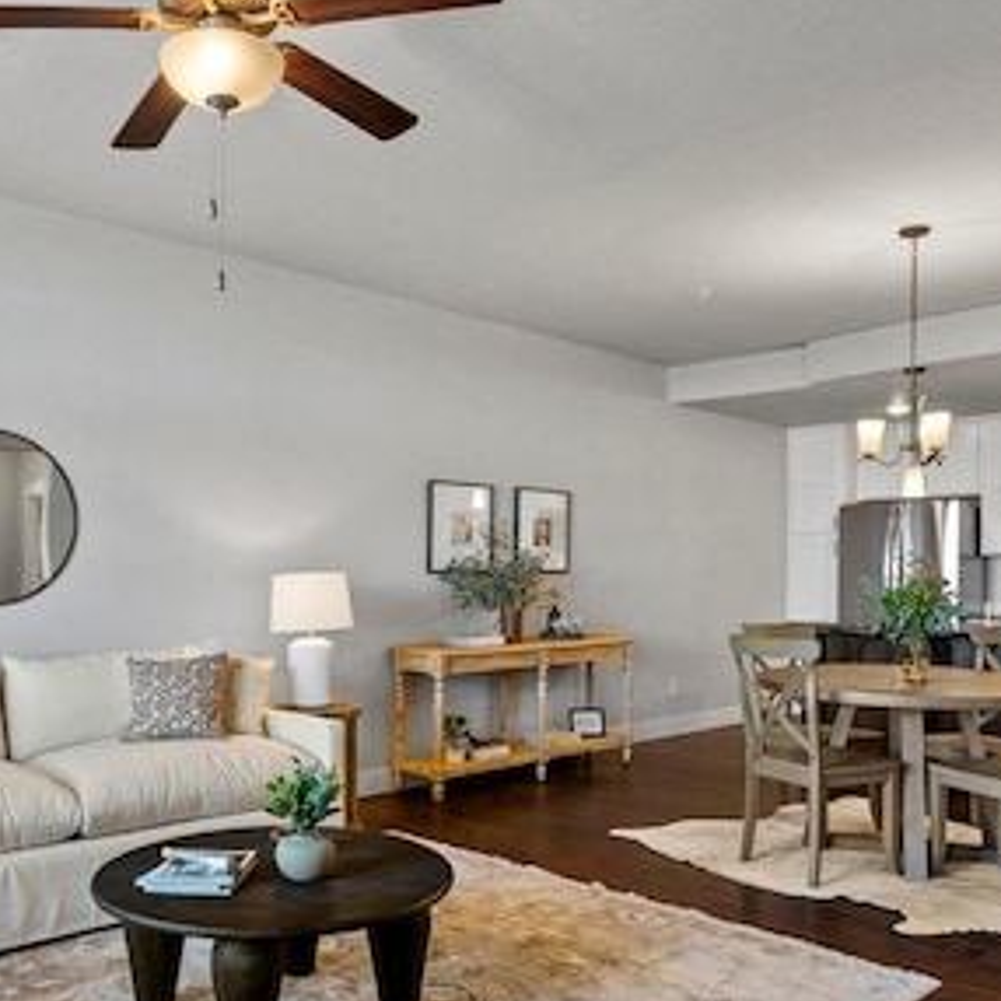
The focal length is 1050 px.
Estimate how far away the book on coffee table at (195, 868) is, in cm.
273.8
